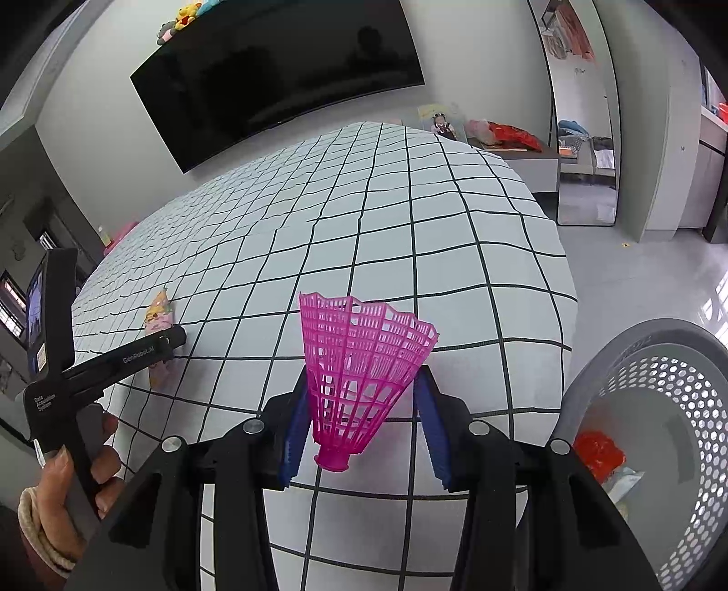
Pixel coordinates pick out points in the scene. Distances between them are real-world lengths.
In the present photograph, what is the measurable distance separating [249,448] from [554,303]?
0.589ft

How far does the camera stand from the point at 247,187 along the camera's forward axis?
447 mm

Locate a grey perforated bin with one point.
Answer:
(660,432)

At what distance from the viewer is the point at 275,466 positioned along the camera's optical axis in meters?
0.06

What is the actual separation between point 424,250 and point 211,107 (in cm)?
151.2

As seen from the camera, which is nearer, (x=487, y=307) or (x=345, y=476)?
(x=345, y=476)

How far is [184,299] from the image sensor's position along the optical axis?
10.44 inches

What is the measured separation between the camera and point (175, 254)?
0.37 m

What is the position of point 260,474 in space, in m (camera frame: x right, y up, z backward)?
(-0.027, -0.043, -0.060)

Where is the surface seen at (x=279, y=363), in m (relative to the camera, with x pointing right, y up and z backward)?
(-0.056, -0.034, -0.174)

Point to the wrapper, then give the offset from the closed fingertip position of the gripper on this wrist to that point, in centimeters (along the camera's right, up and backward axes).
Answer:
(157, 313), offset (-23.1, 3.2, -11.7)

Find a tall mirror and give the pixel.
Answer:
(583,113)

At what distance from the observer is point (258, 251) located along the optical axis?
0.894 feet

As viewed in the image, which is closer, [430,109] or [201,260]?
[201,260]

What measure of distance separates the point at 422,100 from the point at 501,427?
4.570 ft

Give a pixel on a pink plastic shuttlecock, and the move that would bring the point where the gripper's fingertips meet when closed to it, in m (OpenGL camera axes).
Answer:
(359,363), offset (-0.003, 0.017, 0.032)

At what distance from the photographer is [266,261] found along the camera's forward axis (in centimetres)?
25.5

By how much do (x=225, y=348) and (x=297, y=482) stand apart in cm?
12.1

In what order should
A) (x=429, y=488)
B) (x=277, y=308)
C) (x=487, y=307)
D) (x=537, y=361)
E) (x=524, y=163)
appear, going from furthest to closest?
(x=524, y=163) → (x=277, y=308) → (x=487, y=307) → (x=537, y=361) → (x=429, y=488)

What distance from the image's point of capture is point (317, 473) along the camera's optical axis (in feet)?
0.40

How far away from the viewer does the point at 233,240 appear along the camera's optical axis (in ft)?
1.01
